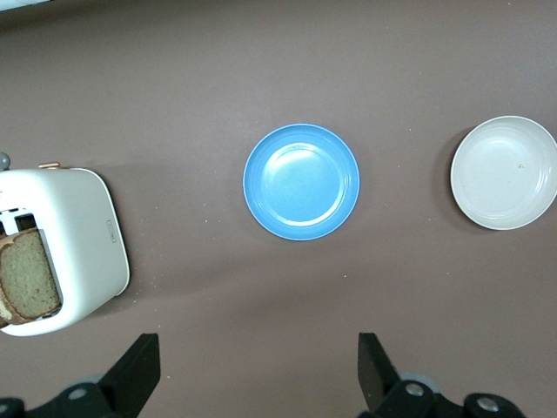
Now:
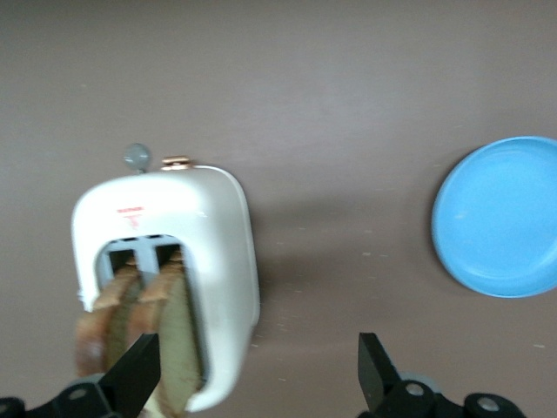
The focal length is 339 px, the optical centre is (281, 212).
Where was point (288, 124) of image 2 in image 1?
[135, 133]
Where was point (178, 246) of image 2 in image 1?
[32, 215]
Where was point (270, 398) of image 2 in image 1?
hidden
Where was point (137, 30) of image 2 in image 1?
[16, 76]
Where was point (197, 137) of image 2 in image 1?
[71, 148]
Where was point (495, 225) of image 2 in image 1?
[293, 189]
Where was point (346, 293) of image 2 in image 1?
[197, 252]
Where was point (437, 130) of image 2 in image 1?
[242, 126]
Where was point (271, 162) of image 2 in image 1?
[127, 161]
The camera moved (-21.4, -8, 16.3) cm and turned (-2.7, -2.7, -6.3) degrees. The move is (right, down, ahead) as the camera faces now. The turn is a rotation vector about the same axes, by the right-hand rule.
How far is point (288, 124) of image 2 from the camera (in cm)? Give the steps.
Same point in image 1: (135, 133)
Lens distortion: small
With the camera's turn undone = (135, 133) rotated by (2.7, 2.7, 6.3) degrees = (162, 103)
Shift in x = 162 - 288 = -126 px
Pixels from centre = 162 - 281 = -119 px
Depth = (focal length × move right - pixels from centre × move ahead) / shift = (339 × (-21.4) - (-119) × 16.3) / (-126) = (-7254.6 - (-1939.7)) / (-126) = -5314.9 / (-126) = 42.2 cm
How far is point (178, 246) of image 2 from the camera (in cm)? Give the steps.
Same point in image 1: (32, 215)
Lens distortion: small
With the camera's turn undone = (32, 215) rotated by (2.7, 2.7, 6.3) degrees = (57, 174)
Shift in x = 57 - 178 = -121 px
Pixels from centre = 57 - 281 = -224 px
Depth = (focal length × move right - pixels from centre × move ahead) / shift = (339 × (-21.4) - (-224) × 16.3) / (-121) = (-7254.6 - (-3651.2)) / (-121) = -3603.4 / (-121) = 29.8 cm
